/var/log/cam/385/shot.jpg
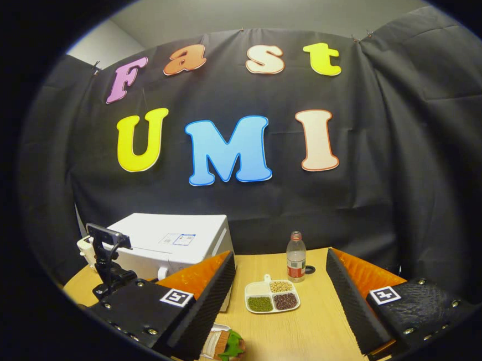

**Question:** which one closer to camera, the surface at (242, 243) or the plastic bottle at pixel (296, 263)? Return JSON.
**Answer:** {"value": "plastic bottle at pixel (296, 263)"}

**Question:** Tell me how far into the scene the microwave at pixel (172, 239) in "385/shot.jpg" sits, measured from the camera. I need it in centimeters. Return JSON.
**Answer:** {"value_cm": 41.8}

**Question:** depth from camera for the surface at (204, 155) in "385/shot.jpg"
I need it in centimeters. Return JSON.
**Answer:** {"value_cm": 71.0}

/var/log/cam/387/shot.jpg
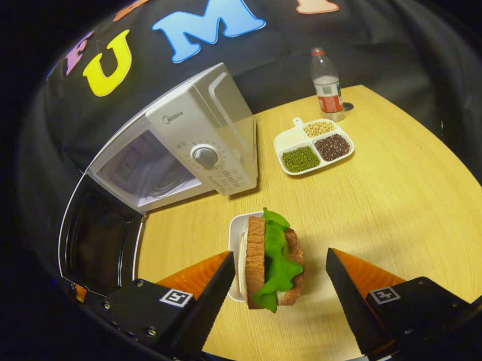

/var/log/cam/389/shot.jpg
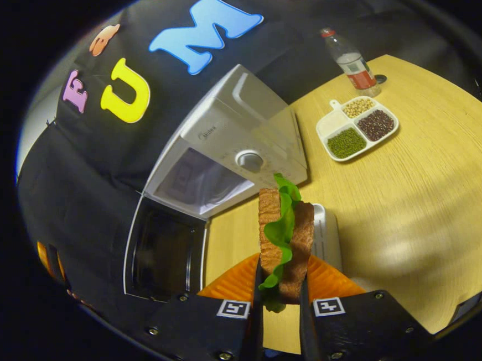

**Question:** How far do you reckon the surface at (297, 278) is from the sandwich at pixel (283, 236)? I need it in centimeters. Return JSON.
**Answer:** {"value_cm": 3.5}

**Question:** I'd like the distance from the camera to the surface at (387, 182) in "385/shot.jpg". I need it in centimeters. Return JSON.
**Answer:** {"value_cm": 55.1}

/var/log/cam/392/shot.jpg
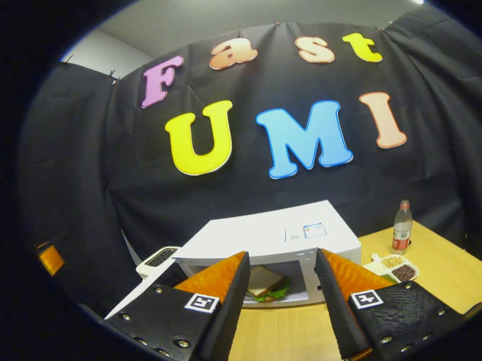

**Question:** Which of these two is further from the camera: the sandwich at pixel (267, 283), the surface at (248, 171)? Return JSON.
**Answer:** {"value": "surface at (248, 171)"}

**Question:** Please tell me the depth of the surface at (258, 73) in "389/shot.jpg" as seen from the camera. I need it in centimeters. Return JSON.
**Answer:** {"value_cm": 47.4}

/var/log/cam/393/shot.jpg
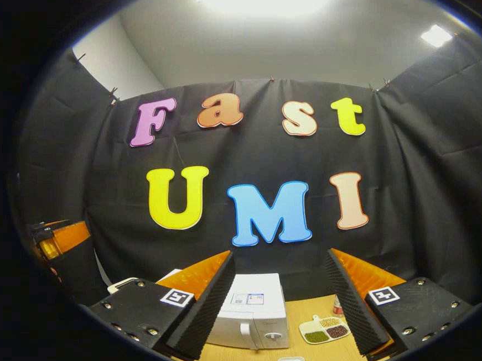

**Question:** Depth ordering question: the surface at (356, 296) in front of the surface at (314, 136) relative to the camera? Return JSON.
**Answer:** {"value": true}

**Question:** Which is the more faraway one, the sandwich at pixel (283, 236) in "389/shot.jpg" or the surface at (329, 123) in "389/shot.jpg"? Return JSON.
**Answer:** {"value": "surface at (329, 123) in \"389/shot.jpg\""}

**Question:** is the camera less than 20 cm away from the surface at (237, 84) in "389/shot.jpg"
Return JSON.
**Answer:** {"value": false}

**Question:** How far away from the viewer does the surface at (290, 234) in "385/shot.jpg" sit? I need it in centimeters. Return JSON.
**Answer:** {"value_cm": 67.9}

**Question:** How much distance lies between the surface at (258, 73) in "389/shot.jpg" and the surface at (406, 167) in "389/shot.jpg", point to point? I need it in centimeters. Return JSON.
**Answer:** {"value_cm": 51.8}

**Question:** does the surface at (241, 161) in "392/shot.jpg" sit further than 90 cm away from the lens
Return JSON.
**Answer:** {"value": false}

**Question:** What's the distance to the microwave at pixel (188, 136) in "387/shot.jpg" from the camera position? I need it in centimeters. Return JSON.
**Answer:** {"value_cm": 24.7}

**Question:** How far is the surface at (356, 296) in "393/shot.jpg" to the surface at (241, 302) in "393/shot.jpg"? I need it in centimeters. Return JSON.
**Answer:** {"value_cm": 42.7}

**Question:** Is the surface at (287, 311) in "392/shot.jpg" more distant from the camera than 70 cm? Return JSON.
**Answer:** {"value": false}

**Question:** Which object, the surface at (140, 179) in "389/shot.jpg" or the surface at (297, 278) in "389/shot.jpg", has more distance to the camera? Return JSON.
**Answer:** {"value": "surface at (140, 179) in \"389/shot.jpg\""}

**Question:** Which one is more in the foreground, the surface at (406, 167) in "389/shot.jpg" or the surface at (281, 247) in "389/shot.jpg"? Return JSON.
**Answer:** {"value": "surface at (281, 247) in \"389/shot.jpg\""}

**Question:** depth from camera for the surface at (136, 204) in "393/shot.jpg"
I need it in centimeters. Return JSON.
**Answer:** {"value_cm": 72.8}

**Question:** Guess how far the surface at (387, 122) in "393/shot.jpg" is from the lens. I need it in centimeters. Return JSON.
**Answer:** {"value_cm": 68.5}

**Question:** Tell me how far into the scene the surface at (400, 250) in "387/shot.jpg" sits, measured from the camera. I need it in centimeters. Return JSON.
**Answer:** {"value_cm": 14.7}

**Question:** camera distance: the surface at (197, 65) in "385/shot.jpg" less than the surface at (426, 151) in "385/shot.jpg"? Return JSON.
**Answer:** {"value": false}

